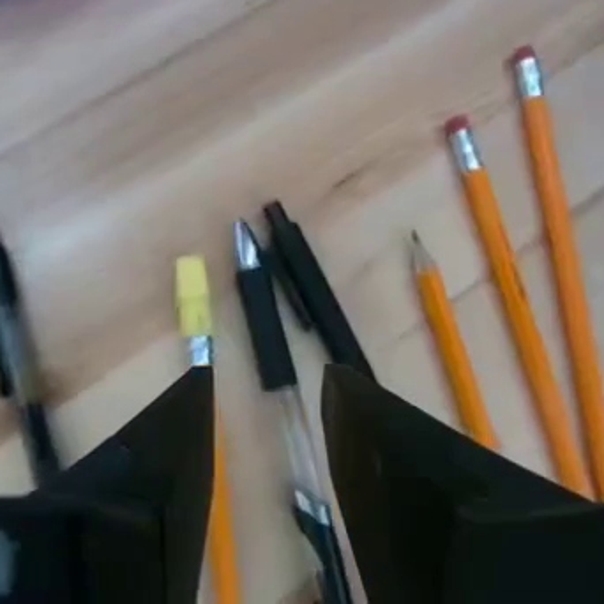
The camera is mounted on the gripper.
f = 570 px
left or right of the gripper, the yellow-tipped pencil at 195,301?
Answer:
left
